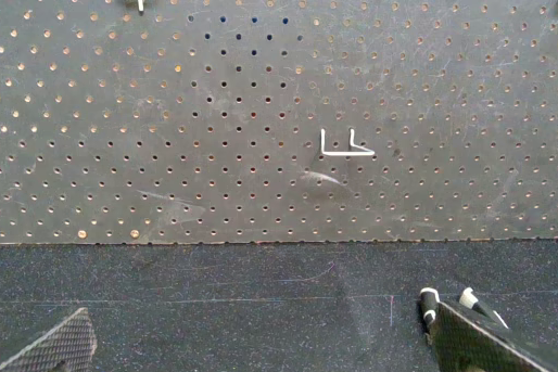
fingers to the hook @ column 345, row 153 how far
[A] 38.0 centimetres
[B] 23.2 centimetres
[C] 62.4 centimetres
[D] 14.1 centimetres
Answer: [B]
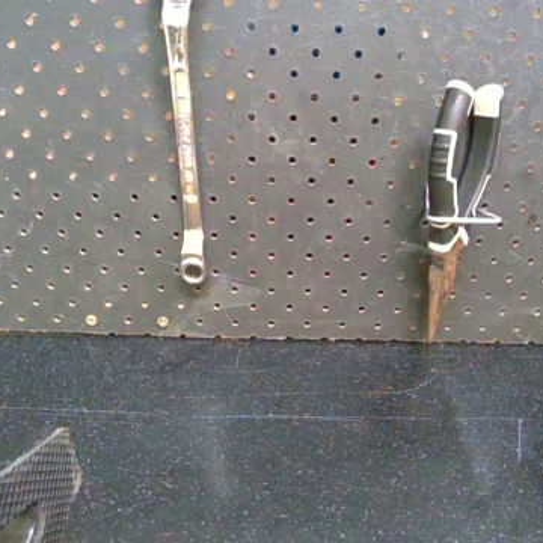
fingers to the wrench @ column 183, row 144 how far
[A] 13.1 centimetres
[B] 7.1 centimetres
[C] 24.3 centimetres
Answer: [C]
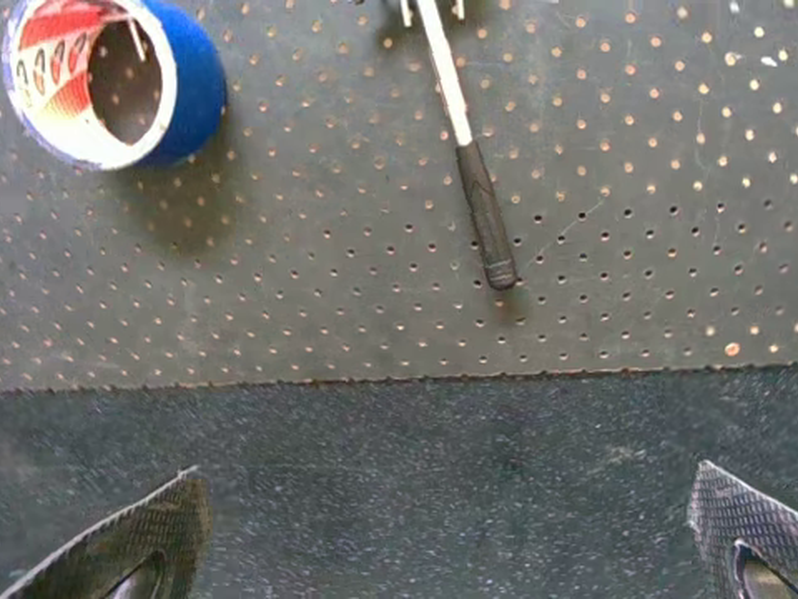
fingers to the hammer @ column 469, row 150 how far
[A] 102.1 centimetres
[B] 48.7 centimetres
[C] 23.2 centimetres
Answer: [C]
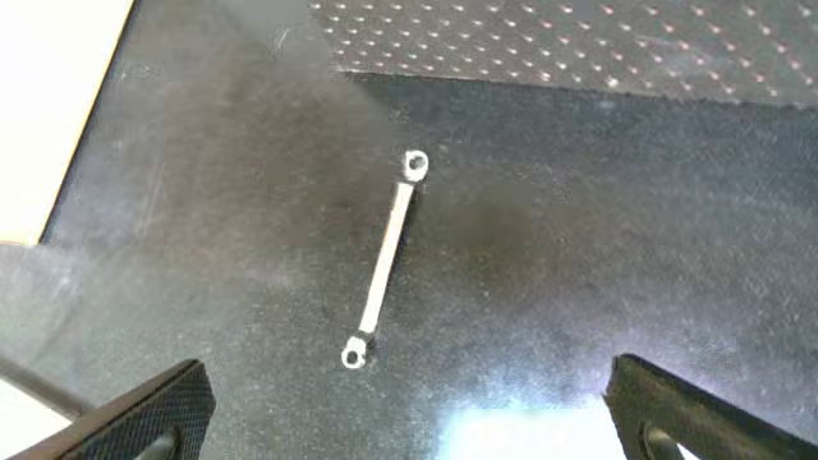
fingers to the silver wrench how far
[A] 74.9 centimetres
[B] 45.2 centimetres
[C] 27.3 centimetres
[D] 124.0 centimetres
Answer: [C]
